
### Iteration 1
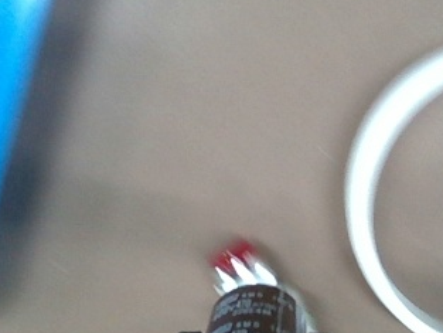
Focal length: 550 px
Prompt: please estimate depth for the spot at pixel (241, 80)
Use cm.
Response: 28.1 cm


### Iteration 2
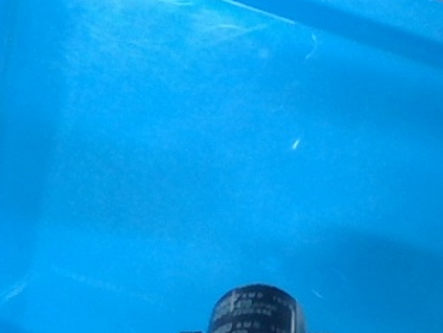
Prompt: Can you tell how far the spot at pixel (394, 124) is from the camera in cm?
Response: 23.0 cm

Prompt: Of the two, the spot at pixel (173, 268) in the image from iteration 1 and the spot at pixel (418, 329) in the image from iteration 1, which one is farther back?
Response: The spot at pixel (173, 268) in the image from iteration 1


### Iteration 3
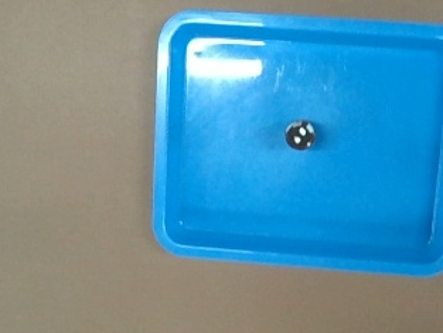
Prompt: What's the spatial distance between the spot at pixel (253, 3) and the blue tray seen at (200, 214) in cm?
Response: 24.0 cm

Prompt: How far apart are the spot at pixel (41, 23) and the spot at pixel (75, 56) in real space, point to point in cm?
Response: 5.1 cm

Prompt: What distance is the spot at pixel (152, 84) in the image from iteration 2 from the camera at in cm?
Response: 24.8 cm

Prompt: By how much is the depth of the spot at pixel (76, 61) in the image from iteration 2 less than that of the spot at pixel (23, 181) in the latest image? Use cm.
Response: 40.9 cm

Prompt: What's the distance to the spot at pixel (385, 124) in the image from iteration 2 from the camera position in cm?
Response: 23.1 cm

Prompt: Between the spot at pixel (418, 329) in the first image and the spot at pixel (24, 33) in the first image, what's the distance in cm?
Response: 23.5 cm

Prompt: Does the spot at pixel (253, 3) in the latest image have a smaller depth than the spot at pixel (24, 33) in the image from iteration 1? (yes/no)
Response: No

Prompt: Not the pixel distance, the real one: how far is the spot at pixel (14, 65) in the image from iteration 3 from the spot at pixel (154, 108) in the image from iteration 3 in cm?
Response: 16.5 cm

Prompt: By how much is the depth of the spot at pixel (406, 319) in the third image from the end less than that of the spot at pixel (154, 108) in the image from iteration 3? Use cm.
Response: 36.5 cm

